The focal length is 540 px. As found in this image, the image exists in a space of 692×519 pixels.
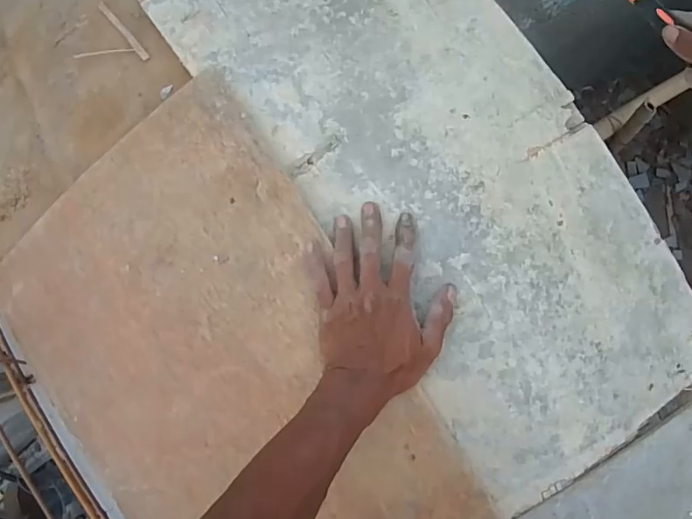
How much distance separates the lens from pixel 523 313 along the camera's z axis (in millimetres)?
478

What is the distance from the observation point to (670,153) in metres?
4.233

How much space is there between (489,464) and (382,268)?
21.2cm

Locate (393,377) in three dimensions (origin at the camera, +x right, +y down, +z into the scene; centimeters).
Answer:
(4.0, 9.9, 44.6)

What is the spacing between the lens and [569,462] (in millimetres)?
467

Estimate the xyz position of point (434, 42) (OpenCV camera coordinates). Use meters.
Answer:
(0.084, -0.217, 0.498)

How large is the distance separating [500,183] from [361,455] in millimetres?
291

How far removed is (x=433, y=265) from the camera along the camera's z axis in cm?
49.3

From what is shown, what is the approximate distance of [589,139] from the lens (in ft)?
1.577

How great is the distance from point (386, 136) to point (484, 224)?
123 mm

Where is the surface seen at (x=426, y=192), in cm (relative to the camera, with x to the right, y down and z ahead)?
(7.4, -6.3, 49.6)

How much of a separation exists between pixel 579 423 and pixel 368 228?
273 millimetres

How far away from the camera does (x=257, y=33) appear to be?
0.512m

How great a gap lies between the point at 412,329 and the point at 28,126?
511 millimetres

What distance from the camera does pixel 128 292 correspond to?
1.706ft

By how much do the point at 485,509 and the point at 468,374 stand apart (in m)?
0.138

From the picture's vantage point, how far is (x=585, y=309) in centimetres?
47.3

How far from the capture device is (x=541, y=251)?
48.0cm
